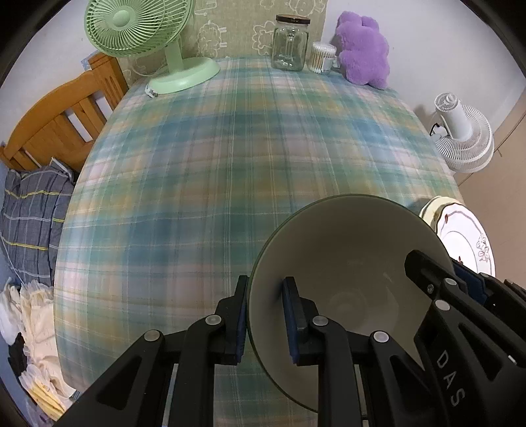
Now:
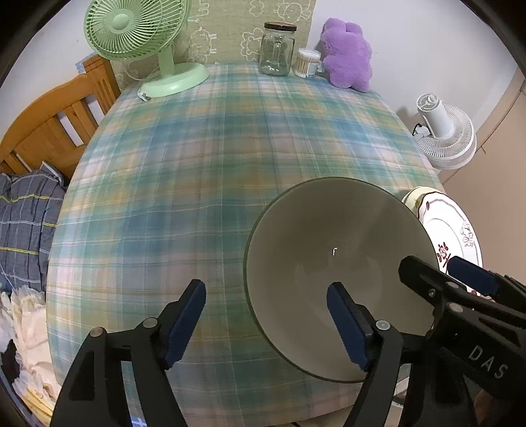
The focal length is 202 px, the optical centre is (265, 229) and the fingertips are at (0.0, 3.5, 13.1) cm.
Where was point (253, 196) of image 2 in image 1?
[263, 204]
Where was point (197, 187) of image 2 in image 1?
[205, 192]
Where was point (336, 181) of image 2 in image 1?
[354, 198]
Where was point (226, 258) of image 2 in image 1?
[233, 271]
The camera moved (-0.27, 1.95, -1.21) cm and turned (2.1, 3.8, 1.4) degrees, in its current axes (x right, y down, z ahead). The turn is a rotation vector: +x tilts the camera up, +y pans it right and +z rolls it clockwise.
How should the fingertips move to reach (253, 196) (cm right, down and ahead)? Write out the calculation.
Same point in image 1: (263, 204)
Lens distortion: small
Corrected for the turn = (263, 204) rotated by (-2.1, -3.8, -1.4) degrees = (249, 212)
Shift in y = 212 - 196 = 16 px
Pixels from centre = 212 - 229 = -17 px
Depth = (focal length × move down - pixels from centre × move ahead) / shift = (202 × 1.95 - (-17) × (-1.21)) / 16 = (393.9 - 20.57) / 16 = 373.33 / 16 = 23.3 cm
Right of the camera = (x - centre x) × depth / focal length = (253 - 265) × 23.3 / 202 = -1.4 cm
Down from the camera = (y - centre y) × depth / focal length = (196 - 229) × 23.3 / 202 = -3.8 cm
Offset = (right, down, depth) - fingertips = (-1.4, -3.8, 23.3) - (0.0, 3.5, 13.1) = (-1.4, -7.3, 10.2) cm
Between the fingers? no
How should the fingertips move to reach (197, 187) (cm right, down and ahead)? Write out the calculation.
Same point in image 1: (205, 192)
Lens distortion: too large to triangulate
Depth by eye ≈ 23.4 cm
Right of the camera ≈ -8.3 cm
Down from the camera ≈ -5.2 cm
Offset = (right, down, depth) - fingertips = (-8.3, -5.2, 23.4) - (0.0, 3.5, 13.1) = (-8.3, -8.7, 10.3) cm
Between the fingers? no
